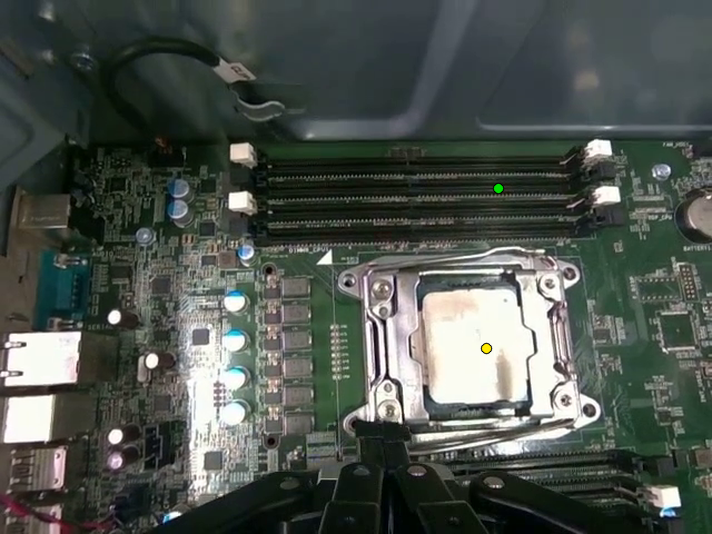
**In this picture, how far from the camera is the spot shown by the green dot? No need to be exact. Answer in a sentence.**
I'd estimate 0.19 m.

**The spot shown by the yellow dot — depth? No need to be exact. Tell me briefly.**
Depth: 0.17 m.

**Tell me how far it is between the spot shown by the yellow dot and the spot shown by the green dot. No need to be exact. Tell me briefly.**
Around 0.07 m, point to point.

